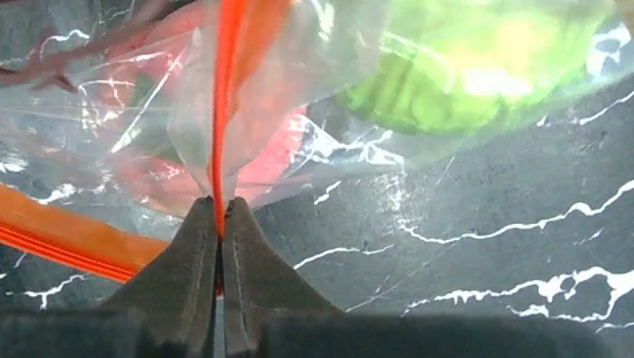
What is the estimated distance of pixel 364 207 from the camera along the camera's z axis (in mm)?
251

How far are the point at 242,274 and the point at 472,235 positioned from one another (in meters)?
0.181

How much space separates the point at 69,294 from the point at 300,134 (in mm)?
126

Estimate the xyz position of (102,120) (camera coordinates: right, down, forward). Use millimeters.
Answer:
(-88, -24, 229)

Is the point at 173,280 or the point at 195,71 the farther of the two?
the point at 195,71

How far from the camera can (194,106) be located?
0.229 m

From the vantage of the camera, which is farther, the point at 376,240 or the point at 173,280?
the point at 376,240

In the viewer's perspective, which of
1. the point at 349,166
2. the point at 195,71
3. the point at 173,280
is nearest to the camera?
the point at 173,280

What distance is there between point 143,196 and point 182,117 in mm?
40

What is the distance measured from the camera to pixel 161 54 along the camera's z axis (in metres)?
0.222

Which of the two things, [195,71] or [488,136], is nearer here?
[195,71]

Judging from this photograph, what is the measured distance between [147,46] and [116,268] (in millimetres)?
88

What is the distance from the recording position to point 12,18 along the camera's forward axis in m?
0.219

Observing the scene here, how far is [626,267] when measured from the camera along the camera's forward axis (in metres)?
0.268

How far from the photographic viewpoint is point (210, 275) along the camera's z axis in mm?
97

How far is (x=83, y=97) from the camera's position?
0.742 feet

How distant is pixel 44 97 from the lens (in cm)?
22.6

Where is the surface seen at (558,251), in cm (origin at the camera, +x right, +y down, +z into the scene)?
(9.9, 2.9, 26.4)

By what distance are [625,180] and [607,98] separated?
0.035 meters

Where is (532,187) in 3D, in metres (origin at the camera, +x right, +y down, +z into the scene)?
(0.087, 0.003, 0.255)

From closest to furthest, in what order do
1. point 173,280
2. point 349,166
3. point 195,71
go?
point 173,280, point 195,71, point 349,166

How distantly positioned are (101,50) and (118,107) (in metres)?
0.024

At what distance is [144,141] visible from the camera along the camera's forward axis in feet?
0.766
